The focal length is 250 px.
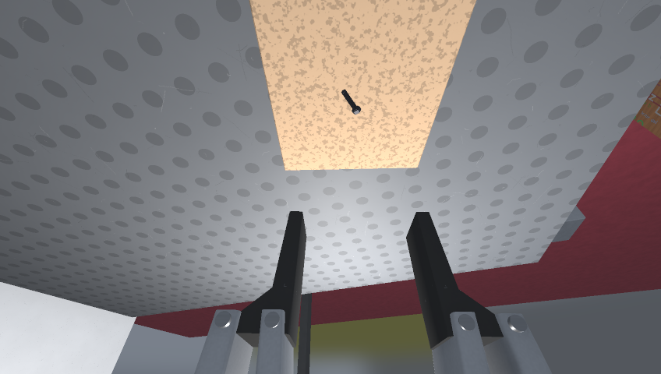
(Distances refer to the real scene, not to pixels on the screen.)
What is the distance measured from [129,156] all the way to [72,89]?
74 mm

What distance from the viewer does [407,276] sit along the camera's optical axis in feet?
1.722

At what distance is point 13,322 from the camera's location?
51.5cm

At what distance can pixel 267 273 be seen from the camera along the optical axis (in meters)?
0.503

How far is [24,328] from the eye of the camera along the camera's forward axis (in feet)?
1.730

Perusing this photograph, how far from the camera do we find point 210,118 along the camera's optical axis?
0.229 metres

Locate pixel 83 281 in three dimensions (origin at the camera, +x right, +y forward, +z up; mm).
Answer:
(-507, 517, -195)

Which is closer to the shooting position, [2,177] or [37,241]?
[2,177]

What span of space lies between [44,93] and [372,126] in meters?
0.274

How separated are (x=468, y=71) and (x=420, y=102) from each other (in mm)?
48

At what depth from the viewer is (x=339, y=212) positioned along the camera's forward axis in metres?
0.345

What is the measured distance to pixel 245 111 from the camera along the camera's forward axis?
224mm

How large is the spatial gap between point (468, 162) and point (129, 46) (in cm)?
32.1

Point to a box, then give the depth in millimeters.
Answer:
[363,61], 172 millimeters

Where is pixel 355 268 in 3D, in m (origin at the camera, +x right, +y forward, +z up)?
(0.049, 0.490, -0.159)

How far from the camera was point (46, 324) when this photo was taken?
1.833ft

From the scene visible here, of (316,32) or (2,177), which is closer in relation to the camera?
(316,32)

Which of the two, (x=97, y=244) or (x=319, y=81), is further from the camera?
(x=97, y=244)

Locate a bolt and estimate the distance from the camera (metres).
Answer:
(351, 102), 0.190 metres
